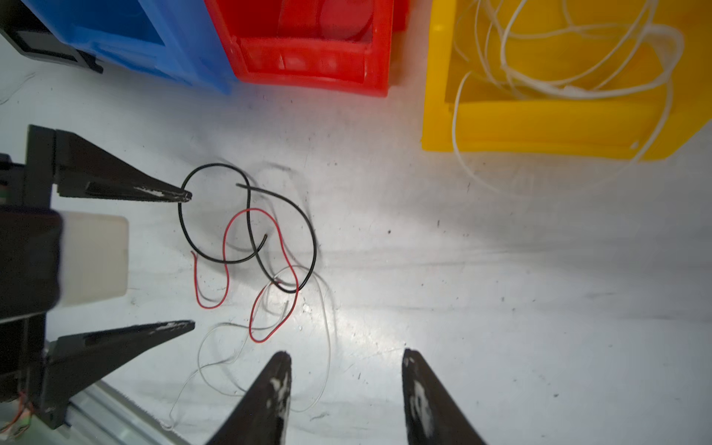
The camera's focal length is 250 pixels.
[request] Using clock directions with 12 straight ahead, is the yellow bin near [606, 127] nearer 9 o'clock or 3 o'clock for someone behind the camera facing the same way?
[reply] 3 o'clock
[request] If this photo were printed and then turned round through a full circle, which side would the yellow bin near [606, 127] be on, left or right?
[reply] right
